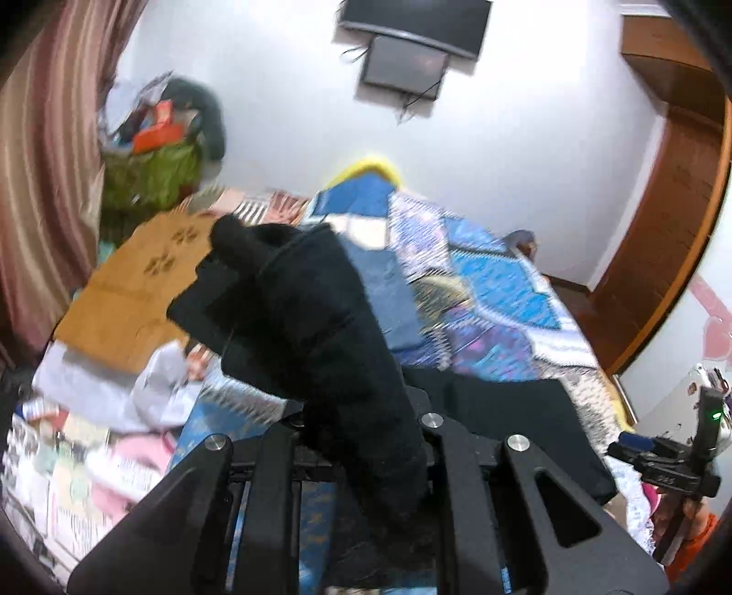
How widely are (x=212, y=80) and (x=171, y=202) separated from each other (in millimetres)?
743

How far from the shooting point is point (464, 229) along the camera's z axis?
80.4cm

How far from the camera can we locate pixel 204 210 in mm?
783

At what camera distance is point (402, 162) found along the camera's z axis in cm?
144.5

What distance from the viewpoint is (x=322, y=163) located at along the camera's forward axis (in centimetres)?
143.3

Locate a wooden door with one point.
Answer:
[663,206]

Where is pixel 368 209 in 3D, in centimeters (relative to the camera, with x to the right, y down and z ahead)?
(0.2, -23.1, 73.7)

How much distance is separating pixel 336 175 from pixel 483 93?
0.981 metres

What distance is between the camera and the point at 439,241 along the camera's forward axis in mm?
740

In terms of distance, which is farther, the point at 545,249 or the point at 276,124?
the point at 545,249

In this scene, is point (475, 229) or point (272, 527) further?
point (475, 229)

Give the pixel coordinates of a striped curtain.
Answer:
[41,182]

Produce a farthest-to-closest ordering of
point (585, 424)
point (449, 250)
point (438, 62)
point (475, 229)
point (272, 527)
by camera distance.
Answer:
point (438, 62)
point (475, 229)
point (449, 250)
point (585, 424)
point (272, 527)

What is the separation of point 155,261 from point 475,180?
1.626 m

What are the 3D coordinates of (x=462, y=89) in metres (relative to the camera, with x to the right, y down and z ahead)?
(0.517, -1.113, 1.163)

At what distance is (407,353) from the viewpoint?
37.2 centimetres

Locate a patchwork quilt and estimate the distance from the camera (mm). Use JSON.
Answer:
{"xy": [494, 284], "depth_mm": 624}

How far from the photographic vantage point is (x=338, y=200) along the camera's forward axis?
30.06 inches

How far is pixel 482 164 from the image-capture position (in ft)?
4.724

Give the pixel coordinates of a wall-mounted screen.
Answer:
[411, 27]

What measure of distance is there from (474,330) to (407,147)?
130.5cm
